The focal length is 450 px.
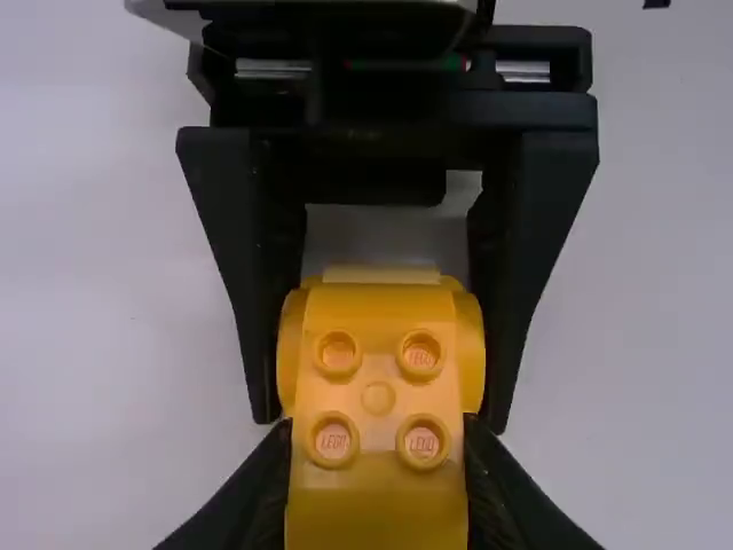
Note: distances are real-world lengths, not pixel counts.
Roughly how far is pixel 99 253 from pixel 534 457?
0.168m

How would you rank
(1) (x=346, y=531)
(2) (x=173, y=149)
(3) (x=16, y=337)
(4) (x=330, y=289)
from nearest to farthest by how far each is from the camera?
1. (1) (x=346, y=531)
2. (4) (x=330, y=289)
3. (3) (x=16, y=337)
4. (2) (x=173, y=149)

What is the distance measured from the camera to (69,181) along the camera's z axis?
0.183m

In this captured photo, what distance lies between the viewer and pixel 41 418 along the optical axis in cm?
13.9

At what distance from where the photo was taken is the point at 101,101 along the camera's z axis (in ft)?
0.675

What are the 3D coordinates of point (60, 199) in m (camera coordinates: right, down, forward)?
(-0.128, -0.032, 0.179)

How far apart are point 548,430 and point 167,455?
0.116 metres

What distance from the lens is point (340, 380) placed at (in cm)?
8.7

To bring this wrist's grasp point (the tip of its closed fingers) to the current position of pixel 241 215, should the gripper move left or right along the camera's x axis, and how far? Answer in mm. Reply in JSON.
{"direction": "left", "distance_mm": 33}

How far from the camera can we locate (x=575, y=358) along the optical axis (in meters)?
0.148

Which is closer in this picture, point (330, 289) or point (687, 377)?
point (330, 289)

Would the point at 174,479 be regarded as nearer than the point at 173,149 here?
Yes

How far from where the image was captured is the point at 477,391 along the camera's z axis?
0.100 metres

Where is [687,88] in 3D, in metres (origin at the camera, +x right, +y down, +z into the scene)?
(0.146, -0.090, 0.208)

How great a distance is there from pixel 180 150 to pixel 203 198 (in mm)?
12

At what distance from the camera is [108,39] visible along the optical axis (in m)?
0.227

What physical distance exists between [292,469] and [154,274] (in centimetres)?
11.2

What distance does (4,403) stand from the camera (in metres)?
0.141

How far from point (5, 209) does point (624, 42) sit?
0.961ft

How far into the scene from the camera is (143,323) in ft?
0.505

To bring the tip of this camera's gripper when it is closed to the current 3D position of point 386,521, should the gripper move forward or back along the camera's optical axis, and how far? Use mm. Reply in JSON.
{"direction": "back", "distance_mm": 18}

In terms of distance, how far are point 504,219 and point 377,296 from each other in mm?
37

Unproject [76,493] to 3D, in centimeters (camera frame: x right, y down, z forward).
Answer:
(-8.8, 6.2, 12.9)

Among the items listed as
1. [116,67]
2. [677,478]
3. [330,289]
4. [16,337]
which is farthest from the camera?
[116,67]

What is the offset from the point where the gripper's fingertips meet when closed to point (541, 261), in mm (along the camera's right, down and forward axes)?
(39, -39, 13)

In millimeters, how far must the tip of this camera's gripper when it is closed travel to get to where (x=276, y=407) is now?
42

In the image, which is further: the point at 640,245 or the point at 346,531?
the point at 640,245
